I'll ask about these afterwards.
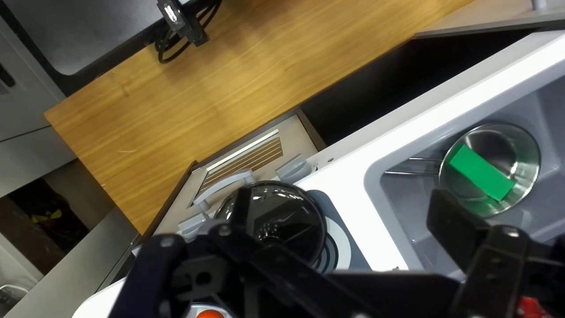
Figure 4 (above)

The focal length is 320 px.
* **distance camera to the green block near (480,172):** 39.4 cm.
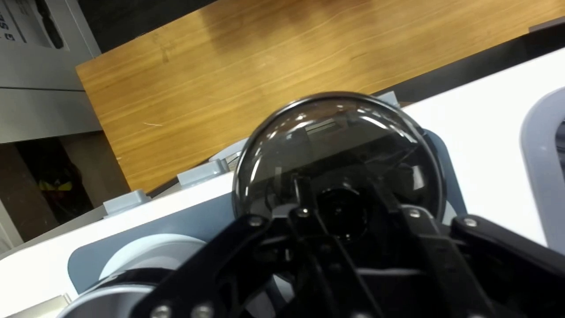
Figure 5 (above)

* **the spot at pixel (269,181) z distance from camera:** 19.0 cm.
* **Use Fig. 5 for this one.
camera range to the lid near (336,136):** 17.9 cm.
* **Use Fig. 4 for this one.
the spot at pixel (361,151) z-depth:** 32.6 cm.
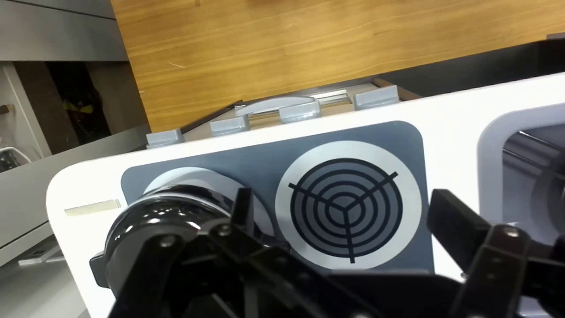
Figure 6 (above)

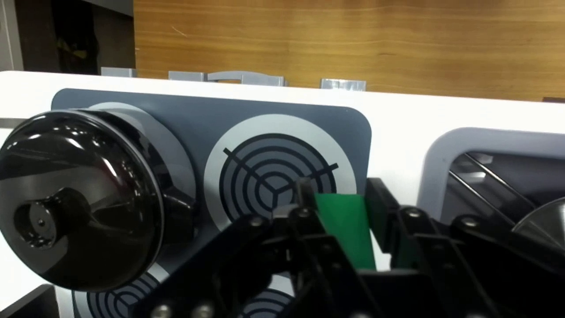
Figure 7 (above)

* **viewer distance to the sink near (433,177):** 22.1 cm.
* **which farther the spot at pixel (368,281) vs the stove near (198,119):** The stove near (198,119).
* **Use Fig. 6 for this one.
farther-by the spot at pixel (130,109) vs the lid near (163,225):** 83.3 cm.
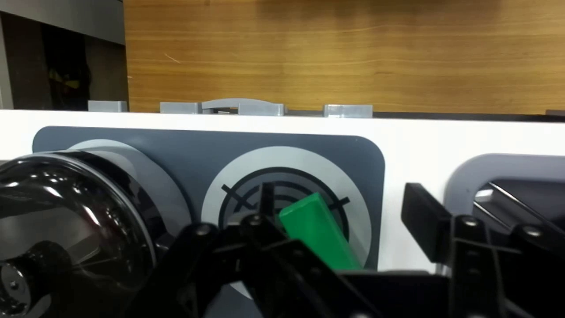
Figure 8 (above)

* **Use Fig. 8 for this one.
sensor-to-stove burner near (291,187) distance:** 21.7 cm.
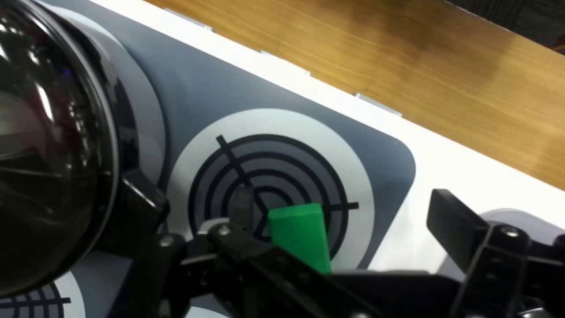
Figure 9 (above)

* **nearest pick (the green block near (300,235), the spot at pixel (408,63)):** The green block near (300,235).
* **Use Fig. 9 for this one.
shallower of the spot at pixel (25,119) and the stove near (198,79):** The spot at pixel (25,119).
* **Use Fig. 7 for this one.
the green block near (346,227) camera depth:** 16.1 cm.
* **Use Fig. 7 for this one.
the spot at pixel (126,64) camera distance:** 102.4 cm.
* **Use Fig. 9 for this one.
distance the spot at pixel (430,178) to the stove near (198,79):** 13.6 cm.
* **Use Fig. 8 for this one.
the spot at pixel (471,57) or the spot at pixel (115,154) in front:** The spot at pixel (115,154).
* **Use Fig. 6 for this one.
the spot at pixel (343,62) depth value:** 72.3 cm.
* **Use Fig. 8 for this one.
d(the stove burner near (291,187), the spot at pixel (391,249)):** 7.8 cm.
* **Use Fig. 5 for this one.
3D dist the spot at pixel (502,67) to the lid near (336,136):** 54.7 cm.
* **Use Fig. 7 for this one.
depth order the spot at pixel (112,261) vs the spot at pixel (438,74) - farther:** The spot at pixel (438,74).
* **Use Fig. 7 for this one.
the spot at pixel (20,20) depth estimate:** 76.9 cm.
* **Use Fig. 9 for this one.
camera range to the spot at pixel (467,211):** 13.2 cm.
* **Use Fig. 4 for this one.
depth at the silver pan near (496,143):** 39.7 cm.
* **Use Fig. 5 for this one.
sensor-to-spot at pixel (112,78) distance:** 72.6 cm.
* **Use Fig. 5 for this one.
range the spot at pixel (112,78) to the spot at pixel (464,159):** 74.8 cm.
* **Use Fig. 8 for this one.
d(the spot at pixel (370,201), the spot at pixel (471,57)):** 58.7 cm.
